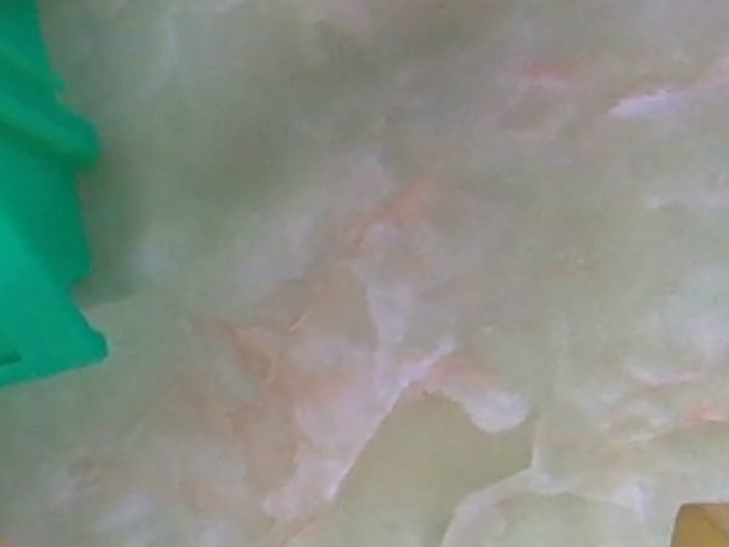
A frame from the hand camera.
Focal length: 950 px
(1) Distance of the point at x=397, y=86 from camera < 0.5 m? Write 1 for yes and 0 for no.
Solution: 1
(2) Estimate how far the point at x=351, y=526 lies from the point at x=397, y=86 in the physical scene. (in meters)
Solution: ~0.103 m
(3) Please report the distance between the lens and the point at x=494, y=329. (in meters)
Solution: ~0.218 m
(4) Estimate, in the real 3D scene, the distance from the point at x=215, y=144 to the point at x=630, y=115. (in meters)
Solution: ~0.100 m
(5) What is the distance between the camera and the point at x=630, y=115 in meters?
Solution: ~0.218 m
